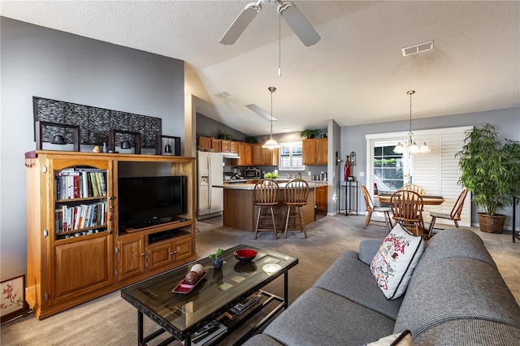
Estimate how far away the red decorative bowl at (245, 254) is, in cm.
199.8
